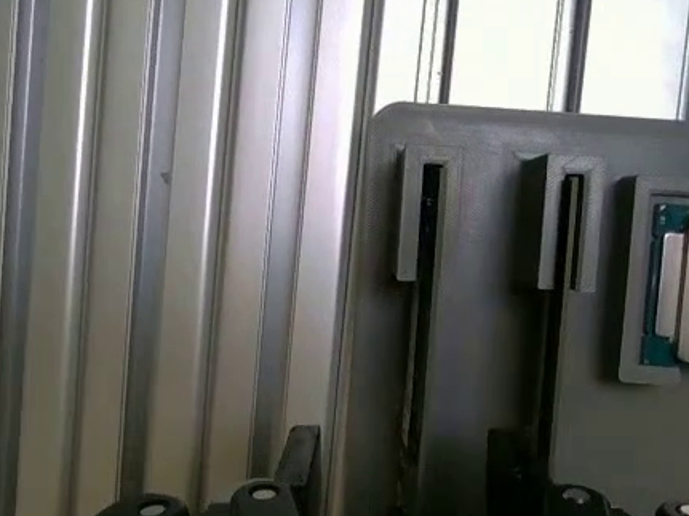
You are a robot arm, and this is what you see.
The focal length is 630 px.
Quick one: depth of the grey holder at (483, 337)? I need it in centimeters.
18.3 centimeters

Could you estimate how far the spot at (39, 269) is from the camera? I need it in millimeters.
188 millimeters

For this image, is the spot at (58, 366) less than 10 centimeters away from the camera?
no

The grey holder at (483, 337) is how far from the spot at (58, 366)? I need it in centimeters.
12.7 centimeters

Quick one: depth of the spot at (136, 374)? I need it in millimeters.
191 millimeters

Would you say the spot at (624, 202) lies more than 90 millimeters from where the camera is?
yes

